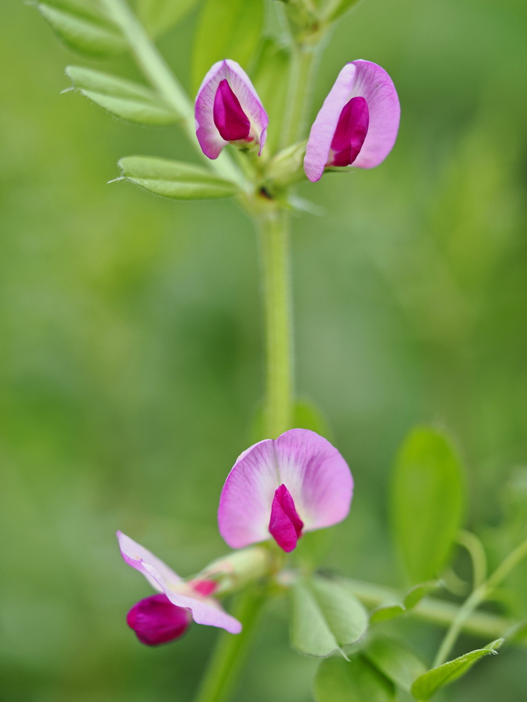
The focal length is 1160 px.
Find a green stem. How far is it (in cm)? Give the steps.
Pixel: (277, 321)
Endpoints: (275, 209), (280, 432)
Span in pixels = sqrt((280 - 275)^2 + (432 - 209)^2) = 223 px
Real span ≈ 2.7 cm
Depth = focal length * real span / span in pixels = 1160 * 2.7 / 223 = 14.0 cm
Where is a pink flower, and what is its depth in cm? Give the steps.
Pixel: (284, 491)
Endpoints: (219, 524), (343, 460)
Span in pixels = sqrt((343 - 219)^2 + (524 - 460)^2) = 140 px
Real span ≈ 1.5 cm
Depth = focal length * real span / span in pixels = 1160 * 1.5 / 140 = 12.4 cm
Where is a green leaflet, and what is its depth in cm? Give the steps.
Pixel: (426, 501)
Endpoints: (421, 581), (429, 427)
Span in pixels = sqrt((429 - 421)^2 + (581 - 427)^2) = 154 px
Real span ≈ 2.1 cm
Depth = focal length * real span / span in pixels = 1160 * 2.1 / 154 = 15.8 cm
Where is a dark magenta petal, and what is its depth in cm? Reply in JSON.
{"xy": [350, 132], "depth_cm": 12.5}
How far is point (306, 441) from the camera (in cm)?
12.3
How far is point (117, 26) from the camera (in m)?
0.157
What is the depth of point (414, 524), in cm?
15.9
